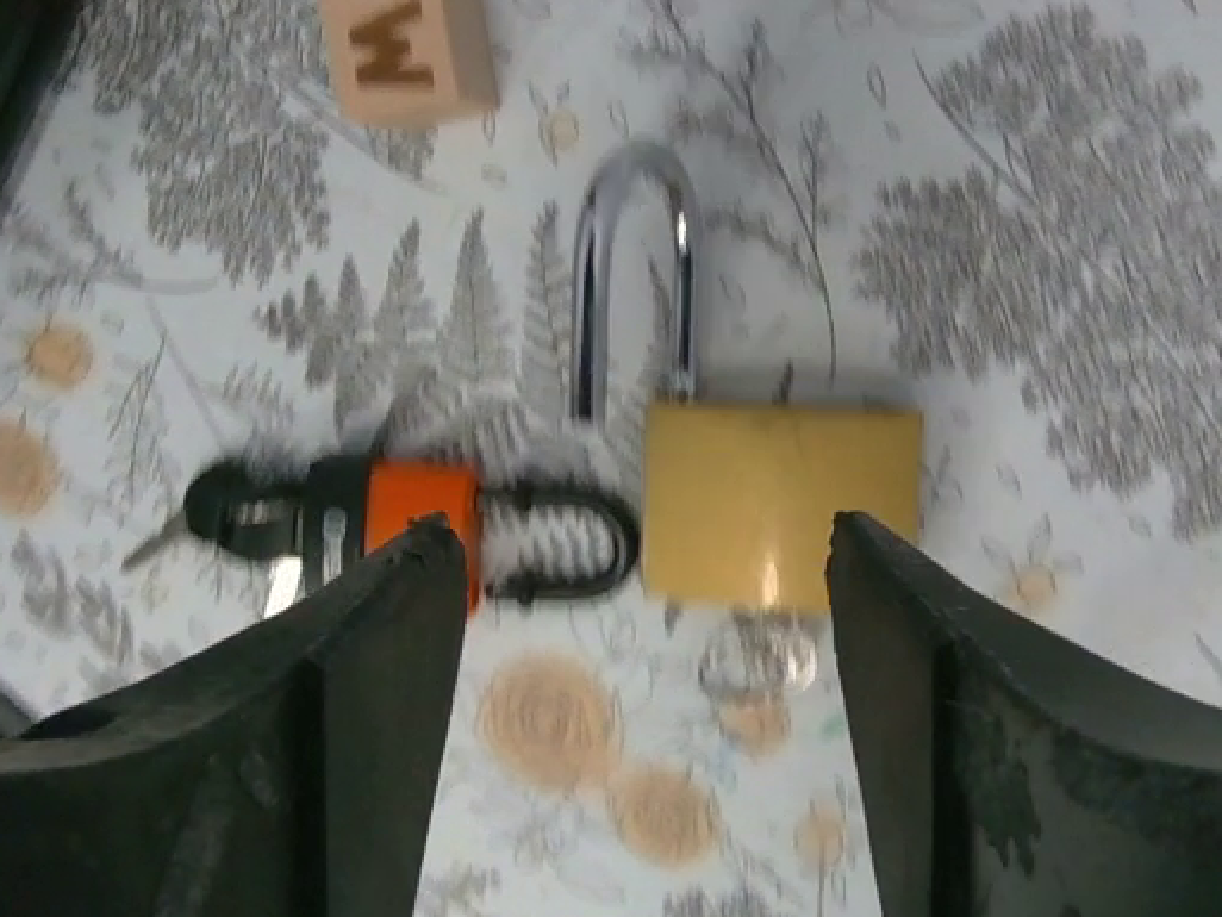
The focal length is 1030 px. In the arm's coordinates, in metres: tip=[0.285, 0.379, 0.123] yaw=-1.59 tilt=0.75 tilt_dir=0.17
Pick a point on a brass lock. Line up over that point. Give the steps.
Brass lock: pixel (756, 465)
Where the gripper would land: (722, 428)
Offset right in the picture: about 0.007 m
Offset up in the picture: about -0.009 m
Picture right, in the arm's axes = (cos(yaw), sin(yaw)) = (cos(-1.59), sin(-1.59)) = (-0.019, -1.000)
Picture up, in the arm's axes = (-sin(yaw), cos(yaw)) = (1.000, -0.019)
Move = offset right * picture right + offset up * picture up = 0.007 * (-0.019, -1.000) + (-0.009) * (1.000, -0.019) = (-0.009, -0.007) m
Goal = tip + move = (0.285, 0.379) + (-0.009, -0.007) = (0.276, 0.372) m
Distance to move = sqrt((-0.009)^2 + (-0.007)^2) = 0.011 m
Lined up before moving (within 0.02 m)? 0.011 < 0.02, so yes
